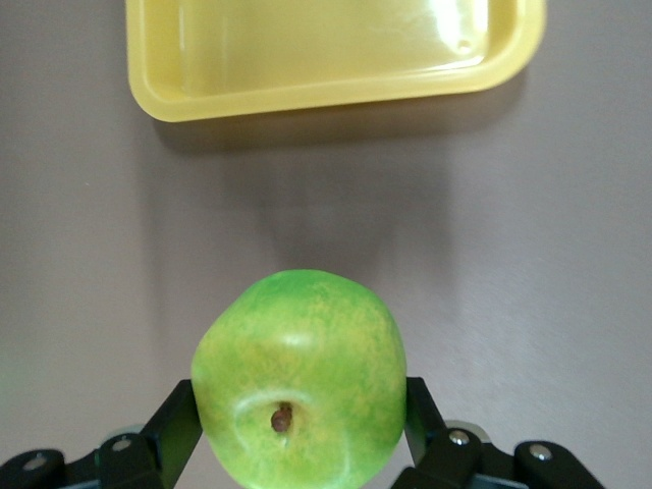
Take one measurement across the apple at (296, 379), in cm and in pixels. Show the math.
Real size ≈ 7.1 cm
Edge pixels: (192, 379), (404, 379)
Apparent size = 404 − 192 = 212 px
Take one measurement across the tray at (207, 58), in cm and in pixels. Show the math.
Real size ≈ 25.2 cm
Edge pixels: (128, 60), (529, 60)
Apparent size = 529 − 128 = 401 px
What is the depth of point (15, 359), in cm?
34.2
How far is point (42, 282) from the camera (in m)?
0.334
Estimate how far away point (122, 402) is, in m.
0.316
